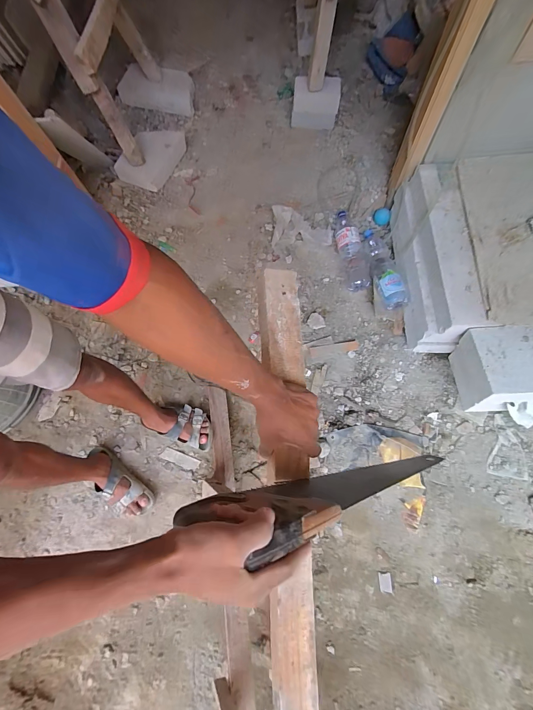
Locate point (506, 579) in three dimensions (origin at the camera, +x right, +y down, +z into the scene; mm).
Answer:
(665, 623, 852)

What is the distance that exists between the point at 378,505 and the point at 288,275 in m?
0.798

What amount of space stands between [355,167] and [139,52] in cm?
109.1

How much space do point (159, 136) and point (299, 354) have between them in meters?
1.364

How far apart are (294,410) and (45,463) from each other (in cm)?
66.1

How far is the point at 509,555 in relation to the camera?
2.835ft

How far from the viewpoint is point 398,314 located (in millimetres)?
1120

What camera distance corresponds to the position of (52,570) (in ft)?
0.775

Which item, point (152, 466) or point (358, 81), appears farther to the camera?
point (358, 81)

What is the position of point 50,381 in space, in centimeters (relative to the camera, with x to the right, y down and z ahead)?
(-41.2, 5.0, 58.8)

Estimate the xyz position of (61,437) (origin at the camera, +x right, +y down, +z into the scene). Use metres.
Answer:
(-0.690, 0.276, 1.034)

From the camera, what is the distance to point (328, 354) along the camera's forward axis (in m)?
1.095

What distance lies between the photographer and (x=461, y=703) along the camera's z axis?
0.780 meters

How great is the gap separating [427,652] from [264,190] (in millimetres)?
1690

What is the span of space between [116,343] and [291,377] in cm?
91.1

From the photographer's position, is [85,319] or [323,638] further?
[85,319]

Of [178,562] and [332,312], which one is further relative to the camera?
[332,312]

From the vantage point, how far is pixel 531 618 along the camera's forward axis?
2.688 ft

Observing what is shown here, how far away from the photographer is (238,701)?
0.698 m

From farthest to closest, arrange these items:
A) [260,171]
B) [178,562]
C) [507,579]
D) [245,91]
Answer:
[245,91], [260,171], [507,579], [178,562]

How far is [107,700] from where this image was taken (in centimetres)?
83.6

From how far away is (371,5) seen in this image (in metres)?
1.585

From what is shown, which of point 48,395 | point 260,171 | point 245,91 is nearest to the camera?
point 48,395
